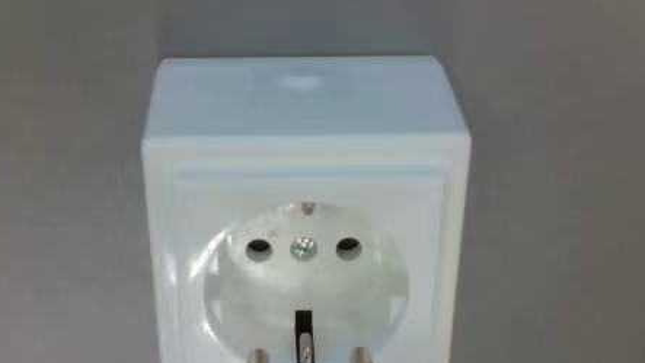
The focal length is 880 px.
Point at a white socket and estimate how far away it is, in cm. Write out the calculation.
Pixel: (307, 178)
Opposite edges: (150, 230), (460, 224)
Apparent size = sqrt((460 - 150)**2 + (230 - 224)**2) = 310 px
Physical size ~ 5.9 cm
Distance = focal length * physical size / apparent size = 880 * 5.9 / 310 = 16.7 cm
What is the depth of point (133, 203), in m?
0.217
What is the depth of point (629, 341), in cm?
24.3
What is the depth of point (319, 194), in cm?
16.1
